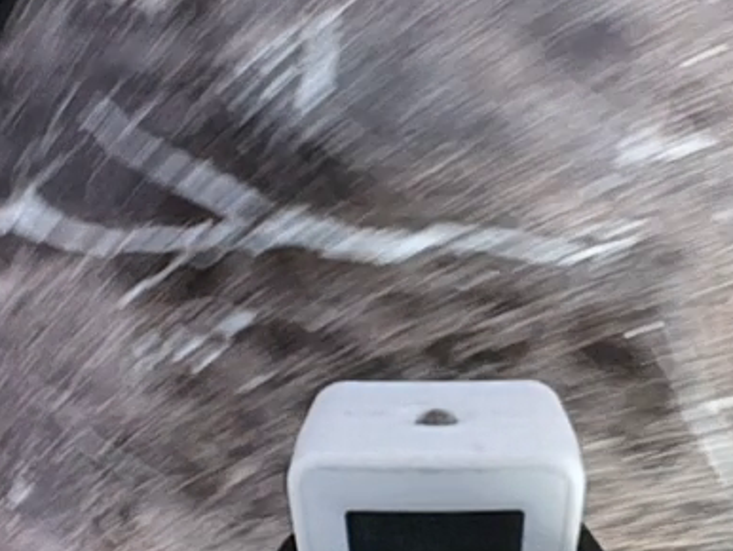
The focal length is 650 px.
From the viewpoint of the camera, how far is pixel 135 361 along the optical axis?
0.738ft

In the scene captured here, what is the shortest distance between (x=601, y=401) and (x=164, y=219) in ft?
0.622

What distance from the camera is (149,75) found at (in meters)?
0.238

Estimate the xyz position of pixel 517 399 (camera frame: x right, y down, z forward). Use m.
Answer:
(0.019, 0.016, 0.081)

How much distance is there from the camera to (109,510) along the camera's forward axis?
21.6cm

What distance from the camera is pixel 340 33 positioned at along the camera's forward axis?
0.839 feet

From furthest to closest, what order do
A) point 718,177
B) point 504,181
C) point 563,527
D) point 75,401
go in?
point 718,177
point 504,181
point 75,401
point 563,527

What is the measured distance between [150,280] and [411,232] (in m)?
0.100

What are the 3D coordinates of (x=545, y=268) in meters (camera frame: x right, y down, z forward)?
(0.074, -0.002, 0.261)

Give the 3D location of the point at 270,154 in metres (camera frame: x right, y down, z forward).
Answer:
(-0.037, -0.045, 0.244)

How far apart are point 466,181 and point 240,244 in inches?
3.67

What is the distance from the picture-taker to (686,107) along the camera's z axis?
28.8cm

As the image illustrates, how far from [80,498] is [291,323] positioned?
10.3cm

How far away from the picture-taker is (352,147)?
25.1 centimetres

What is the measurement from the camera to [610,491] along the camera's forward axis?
0.255 m

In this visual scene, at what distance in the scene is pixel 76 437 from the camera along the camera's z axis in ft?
0.712

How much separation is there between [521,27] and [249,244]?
0.155 metres

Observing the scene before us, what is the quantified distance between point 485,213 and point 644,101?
105 mm

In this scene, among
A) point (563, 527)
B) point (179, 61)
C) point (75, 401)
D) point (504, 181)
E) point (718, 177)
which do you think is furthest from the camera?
point (718, 177)

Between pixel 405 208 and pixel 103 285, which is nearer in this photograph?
pixel 103 285

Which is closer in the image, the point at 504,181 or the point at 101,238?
the point at 101,238

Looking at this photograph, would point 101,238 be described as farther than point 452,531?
Yes

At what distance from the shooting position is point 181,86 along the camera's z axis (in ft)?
0.787
